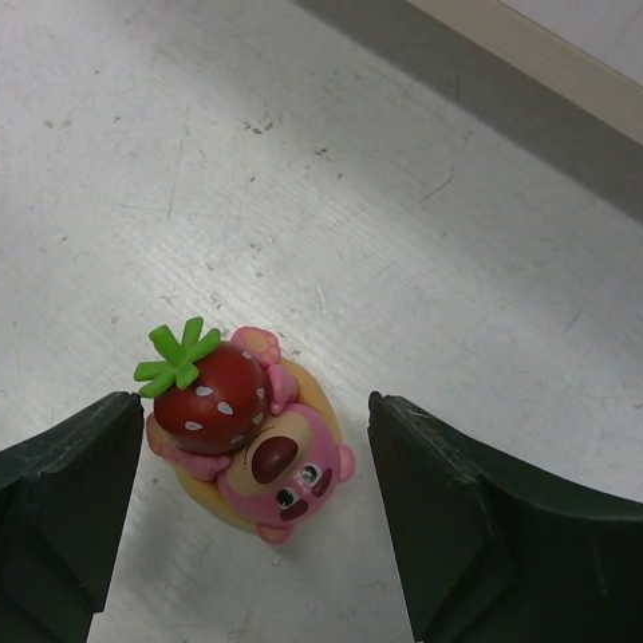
Please estimate the fingertips' distance from the strawberry-topped pink bear toy located at <243, 436>.
2.0 cm
